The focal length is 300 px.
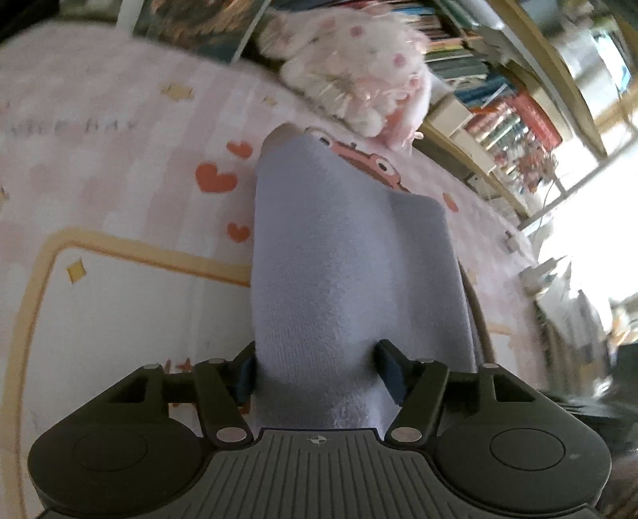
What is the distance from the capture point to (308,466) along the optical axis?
5.1cm

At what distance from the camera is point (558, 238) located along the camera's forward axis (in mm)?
832

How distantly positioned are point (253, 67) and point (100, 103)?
0.219 meters

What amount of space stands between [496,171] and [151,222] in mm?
656

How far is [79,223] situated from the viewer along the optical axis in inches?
5.32

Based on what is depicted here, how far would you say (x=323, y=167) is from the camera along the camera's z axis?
0.179m

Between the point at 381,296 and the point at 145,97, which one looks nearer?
the point at 381,296

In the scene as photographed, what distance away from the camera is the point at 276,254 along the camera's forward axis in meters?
0.141

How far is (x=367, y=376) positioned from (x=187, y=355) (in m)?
0.092

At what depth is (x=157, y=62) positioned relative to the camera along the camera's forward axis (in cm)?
23.5

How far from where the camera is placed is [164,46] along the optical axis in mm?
254

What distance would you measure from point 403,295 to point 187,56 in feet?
1.198

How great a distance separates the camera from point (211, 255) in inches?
6.98

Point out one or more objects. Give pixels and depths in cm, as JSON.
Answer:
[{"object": "lavender garment", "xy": [343, 260], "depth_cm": 15.0}, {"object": "pink blanket", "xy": [119, 160], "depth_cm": 16.7}]

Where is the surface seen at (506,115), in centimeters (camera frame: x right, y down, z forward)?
(37.2, -31.9, 44.6)

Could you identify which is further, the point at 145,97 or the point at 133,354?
the point at 145,97

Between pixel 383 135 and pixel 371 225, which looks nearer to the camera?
pixel 371 225

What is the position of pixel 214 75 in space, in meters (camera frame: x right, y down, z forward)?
(-0.121, -0.230, 0.271)
